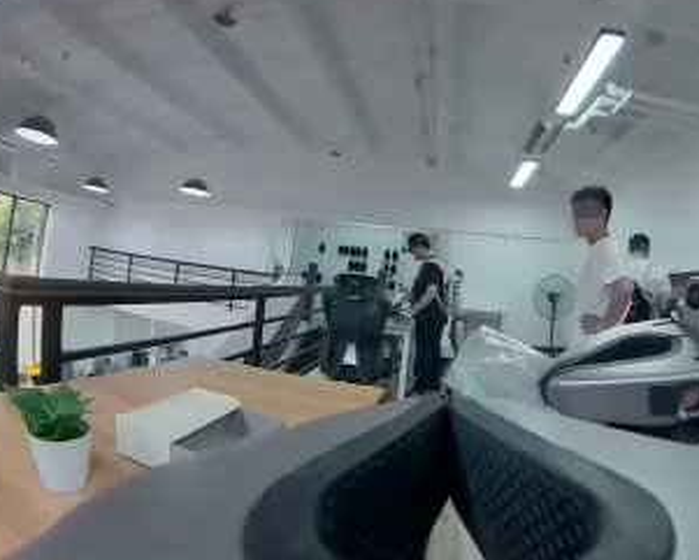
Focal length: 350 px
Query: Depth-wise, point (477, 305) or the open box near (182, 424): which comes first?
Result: the open box near (182, 424)
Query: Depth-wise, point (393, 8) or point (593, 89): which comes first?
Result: point (593, 89)
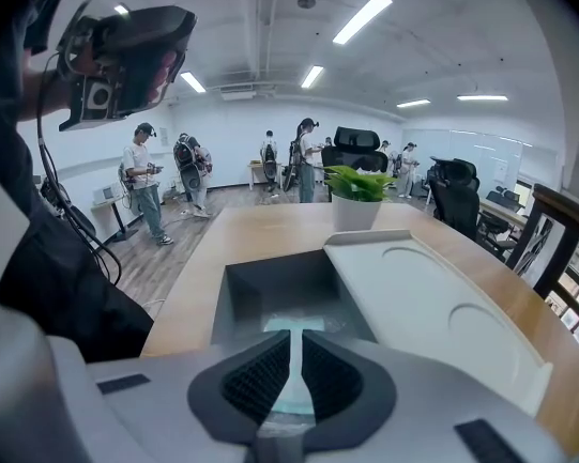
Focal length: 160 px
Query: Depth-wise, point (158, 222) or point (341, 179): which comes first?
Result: point (341, 179)
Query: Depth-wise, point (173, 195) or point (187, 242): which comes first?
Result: point (187, 242)
